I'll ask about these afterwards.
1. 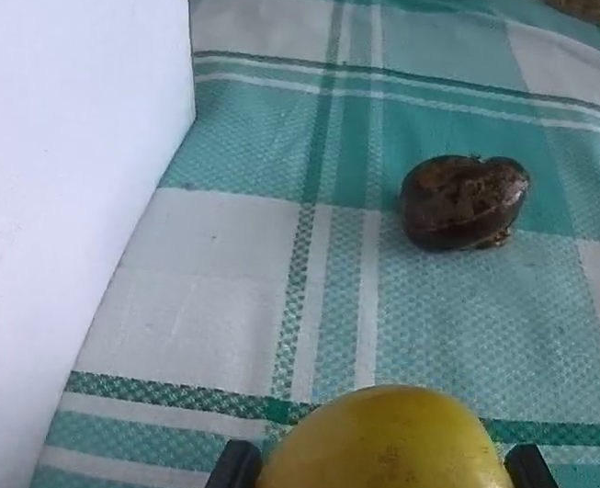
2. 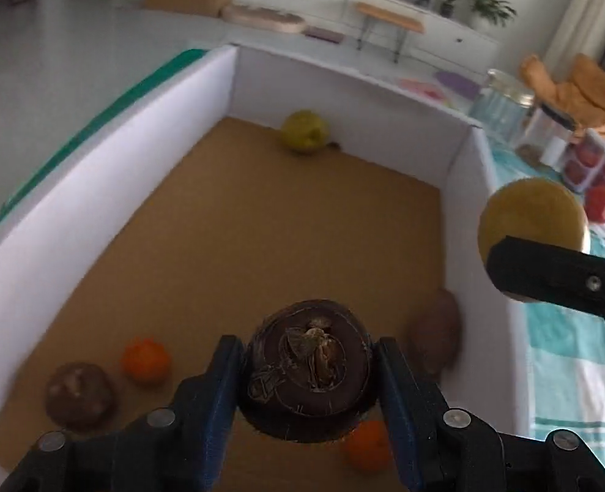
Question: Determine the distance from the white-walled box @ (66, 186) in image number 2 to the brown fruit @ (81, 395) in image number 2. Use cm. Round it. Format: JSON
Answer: {"result_cm": 13}

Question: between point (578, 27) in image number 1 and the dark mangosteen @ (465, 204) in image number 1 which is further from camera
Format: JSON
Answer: {"result": "point (578, 27) in image number 1"}

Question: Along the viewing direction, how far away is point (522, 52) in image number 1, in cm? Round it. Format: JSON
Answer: {"result_cm": 29}

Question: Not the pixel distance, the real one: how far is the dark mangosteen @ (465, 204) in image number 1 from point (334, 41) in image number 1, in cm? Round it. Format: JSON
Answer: {"result_cm": 15}

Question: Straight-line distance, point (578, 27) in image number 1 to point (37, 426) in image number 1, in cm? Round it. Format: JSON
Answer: {"result_cm": 38}

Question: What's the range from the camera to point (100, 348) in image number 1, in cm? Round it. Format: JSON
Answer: {"result_cm": 16}

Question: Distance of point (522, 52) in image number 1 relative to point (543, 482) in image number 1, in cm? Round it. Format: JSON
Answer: {"result_cm": 26}

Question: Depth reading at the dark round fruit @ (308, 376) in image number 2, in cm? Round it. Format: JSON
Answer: {"result_cm": 10}

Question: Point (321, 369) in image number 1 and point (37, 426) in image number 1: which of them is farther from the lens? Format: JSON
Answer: {"result": "point (321, 369) in image number 1"}

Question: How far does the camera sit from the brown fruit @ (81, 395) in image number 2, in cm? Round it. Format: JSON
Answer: {"result_cm": 18}

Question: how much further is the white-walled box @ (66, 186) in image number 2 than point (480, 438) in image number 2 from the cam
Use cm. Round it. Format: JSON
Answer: {"result_cm": 14}

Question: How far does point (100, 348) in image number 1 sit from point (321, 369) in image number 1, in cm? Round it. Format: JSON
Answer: {"result_cm": 6}

